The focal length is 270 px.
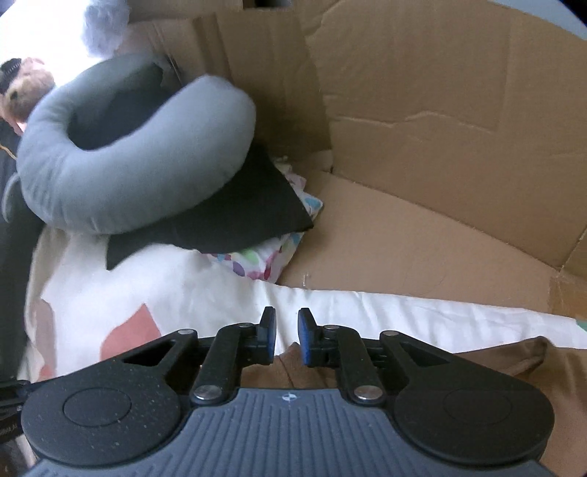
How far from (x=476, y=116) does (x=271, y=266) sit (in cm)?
23.1

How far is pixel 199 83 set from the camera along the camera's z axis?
23.6 cm

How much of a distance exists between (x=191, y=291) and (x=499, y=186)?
11.27 inches

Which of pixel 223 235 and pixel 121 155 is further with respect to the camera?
pixel 223 235

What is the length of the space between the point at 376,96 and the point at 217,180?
0.563ft

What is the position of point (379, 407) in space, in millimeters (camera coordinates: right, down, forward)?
(20, 36, 51)

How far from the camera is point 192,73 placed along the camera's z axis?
282 mm

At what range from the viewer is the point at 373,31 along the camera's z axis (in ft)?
0.545

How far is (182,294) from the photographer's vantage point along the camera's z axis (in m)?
0.192

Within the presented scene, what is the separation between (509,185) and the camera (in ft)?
0.605

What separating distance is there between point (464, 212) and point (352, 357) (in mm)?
247

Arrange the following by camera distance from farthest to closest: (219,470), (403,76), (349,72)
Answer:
(349,72)
(403,76)
(219,470)

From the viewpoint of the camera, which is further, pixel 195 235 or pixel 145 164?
pixel 195 235

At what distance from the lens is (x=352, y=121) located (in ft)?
0.861

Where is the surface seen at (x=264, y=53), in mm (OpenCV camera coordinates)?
(-28, -208, 235)

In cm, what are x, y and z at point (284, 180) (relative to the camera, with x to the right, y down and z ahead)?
(-0.6, -7.1, 28.3)

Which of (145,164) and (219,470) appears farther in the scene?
(145,164)

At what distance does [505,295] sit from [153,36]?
1.663ft

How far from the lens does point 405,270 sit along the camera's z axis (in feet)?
0.780

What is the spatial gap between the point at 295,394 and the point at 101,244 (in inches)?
10.35

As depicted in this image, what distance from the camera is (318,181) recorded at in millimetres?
338

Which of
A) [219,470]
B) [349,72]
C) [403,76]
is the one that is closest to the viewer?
[219,470]

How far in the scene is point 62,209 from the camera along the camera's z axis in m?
0.176
